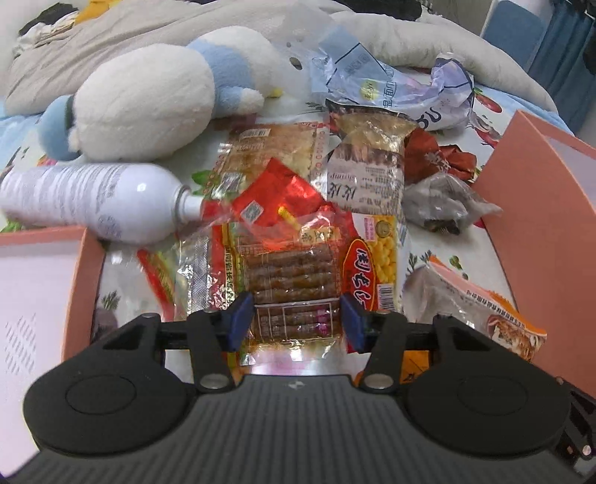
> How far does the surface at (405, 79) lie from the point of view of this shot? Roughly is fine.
Roughly 33 centimeters
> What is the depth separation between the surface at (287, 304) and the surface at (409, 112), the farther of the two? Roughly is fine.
Roughly 12 centimeters
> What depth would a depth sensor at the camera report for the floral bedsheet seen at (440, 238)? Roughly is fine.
Roughly 24 centimeters
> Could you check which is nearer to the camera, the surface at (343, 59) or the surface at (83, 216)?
The surface at (83, 216)
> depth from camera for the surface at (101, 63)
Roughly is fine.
Roughly 28 centimeters
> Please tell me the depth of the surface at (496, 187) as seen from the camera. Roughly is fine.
Roughly 23 centimeters
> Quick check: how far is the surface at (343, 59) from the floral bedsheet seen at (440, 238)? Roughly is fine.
Roughly 25 centimeters
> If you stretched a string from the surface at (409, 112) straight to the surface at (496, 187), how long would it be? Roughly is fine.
Roughly 13 centimeters
